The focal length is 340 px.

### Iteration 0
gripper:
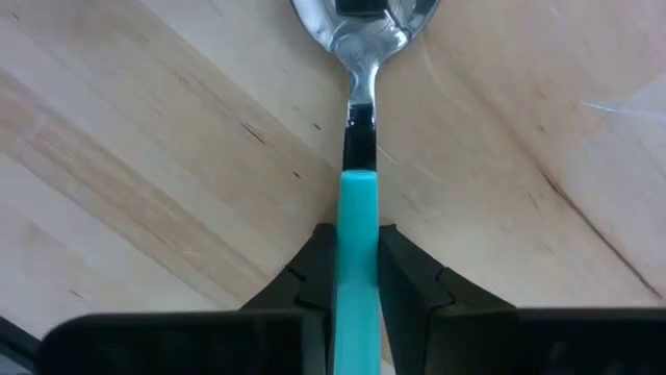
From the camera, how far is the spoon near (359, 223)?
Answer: 0.09m

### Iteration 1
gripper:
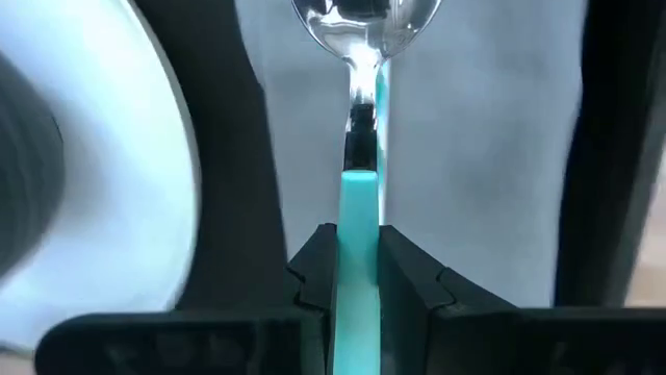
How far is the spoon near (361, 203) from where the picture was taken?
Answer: 0.10m
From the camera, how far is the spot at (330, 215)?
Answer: 0.17m

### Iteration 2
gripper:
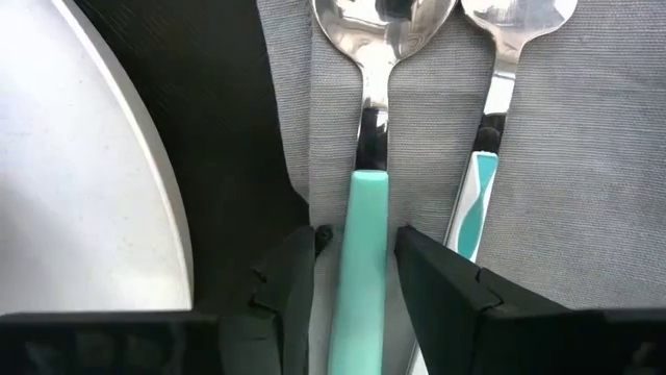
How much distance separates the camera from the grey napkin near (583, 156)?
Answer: 0.10m
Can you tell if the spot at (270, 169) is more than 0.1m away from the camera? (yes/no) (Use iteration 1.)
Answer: yes
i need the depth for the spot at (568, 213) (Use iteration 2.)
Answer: 0.10m
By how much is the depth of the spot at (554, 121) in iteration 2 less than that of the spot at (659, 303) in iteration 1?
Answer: 0.09m
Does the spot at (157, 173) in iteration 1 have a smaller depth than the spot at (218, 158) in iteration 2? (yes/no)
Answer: no
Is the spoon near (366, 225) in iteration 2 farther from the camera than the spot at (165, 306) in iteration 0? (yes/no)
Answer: no
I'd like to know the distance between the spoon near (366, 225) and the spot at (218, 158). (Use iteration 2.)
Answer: 0.05m
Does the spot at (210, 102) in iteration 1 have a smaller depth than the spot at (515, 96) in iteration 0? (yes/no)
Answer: no
